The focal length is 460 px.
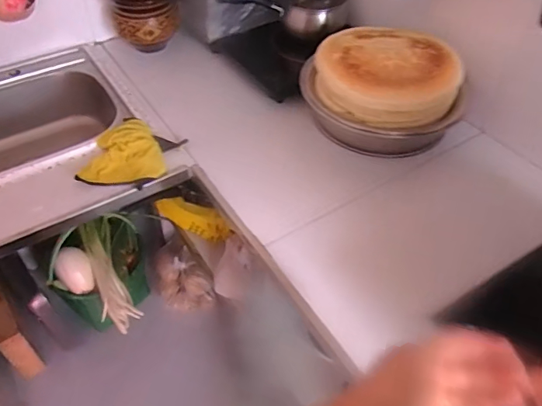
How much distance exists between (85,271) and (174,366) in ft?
1.382

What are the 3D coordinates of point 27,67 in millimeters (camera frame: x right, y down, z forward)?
(-632, -353, 1149)

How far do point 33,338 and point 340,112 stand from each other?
111.0cm

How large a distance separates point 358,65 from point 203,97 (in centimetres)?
42.1

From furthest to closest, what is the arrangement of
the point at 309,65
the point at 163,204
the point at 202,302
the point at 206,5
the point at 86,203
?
the point at 202,302
the point at 163,204
the point at 206,5
the point at 309,65
the point at 86,203

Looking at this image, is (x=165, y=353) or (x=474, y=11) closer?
(x=474, y=11)

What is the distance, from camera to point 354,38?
972mm

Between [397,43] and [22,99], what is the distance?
925 mm

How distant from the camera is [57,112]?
1.221 m

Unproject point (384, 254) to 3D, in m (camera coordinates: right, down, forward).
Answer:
(0.208, 0.093, 0.877)

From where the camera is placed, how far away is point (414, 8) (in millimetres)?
1015

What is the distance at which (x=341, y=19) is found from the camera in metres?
1.160

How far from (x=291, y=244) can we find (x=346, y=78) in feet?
1.104

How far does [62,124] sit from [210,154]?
0.523 m

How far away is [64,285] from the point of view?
1.324 metres

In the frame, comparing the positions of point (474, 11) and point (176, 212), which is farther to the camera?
point (176, 212)

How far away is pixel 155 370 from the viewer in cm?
148.6

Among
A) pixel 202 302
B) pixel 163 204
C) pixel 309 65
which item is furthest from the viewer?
pixel 202 302

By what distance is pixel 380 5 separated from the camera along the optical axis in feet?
3.544

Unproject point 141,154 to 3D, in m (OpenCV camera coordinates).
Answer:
(-0.271, -0.101, 0.949)

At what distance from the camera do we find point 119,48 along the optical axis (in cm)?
126.8

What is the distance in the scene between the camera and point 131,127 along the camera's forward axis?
98.3 centimetres

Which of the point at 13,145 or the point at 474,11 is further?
the point at 13,145
